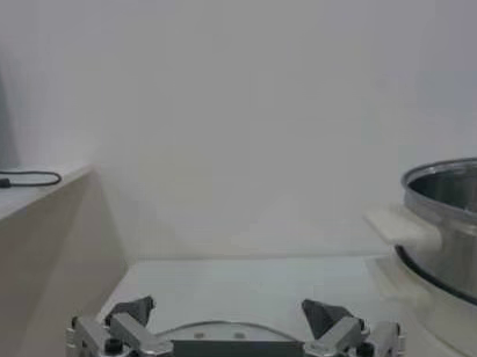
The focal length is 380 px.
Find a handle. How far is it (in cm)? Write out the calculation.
Location: (402, 227)
Edges: (367, 221), (438, 231)
Size in the image = √((438 - 367)² + (231 - 221)²) = 72 px
Real size ≈ 6.2 cm
Distance from the camera = focal length · real size / size in the image = 380 · 6.2 / 72 = 32.7 cm
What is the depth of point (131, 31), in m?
0.67
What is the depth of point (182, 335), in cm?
54.1
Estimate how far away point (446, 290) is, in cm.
32.5
